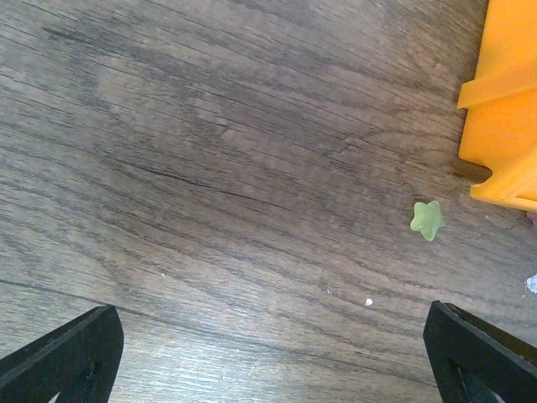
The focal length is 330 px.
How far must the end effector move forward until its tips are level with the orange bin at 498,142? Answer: 0.085 metres
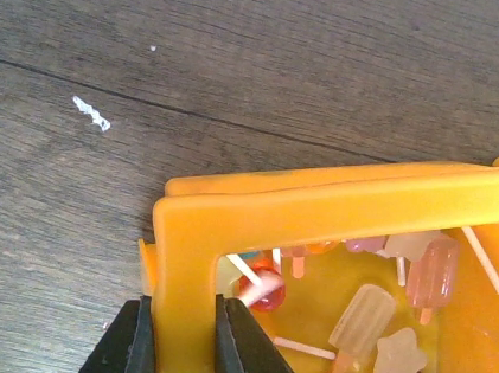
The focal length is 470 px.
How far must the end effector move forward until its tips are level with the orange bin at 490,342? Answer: 0.036 metres
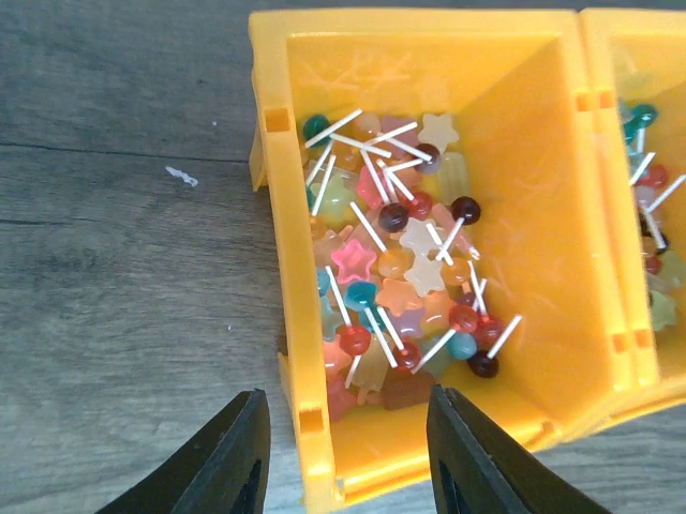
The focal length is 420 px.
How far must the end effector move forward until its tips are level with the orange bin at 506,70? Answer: 0.118 metres
